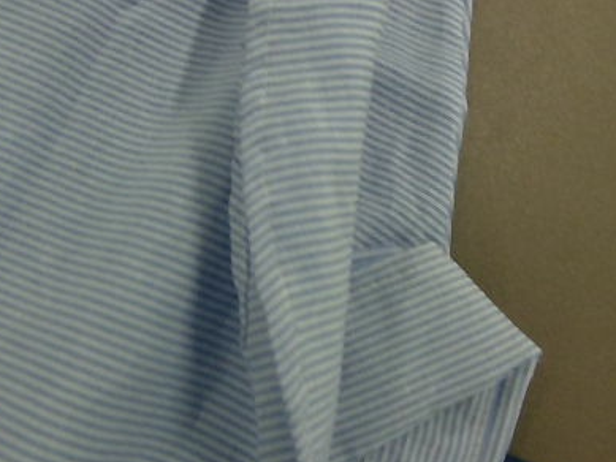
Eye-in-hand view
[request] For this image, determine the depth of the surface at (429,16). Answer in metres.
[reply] 0.225 m
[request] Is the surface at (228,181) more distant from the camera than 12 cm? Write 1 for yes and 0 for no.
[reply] 1
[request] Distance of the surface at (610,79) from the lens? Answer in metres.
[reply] 0.236 m
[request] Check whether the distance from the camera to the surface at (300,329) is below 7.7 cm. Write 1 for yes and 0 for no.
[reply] 0
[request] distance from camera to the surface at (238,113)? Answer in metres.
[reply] 0.185 m
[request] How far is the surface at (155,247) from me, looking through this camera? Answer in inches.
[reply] 7.8 in
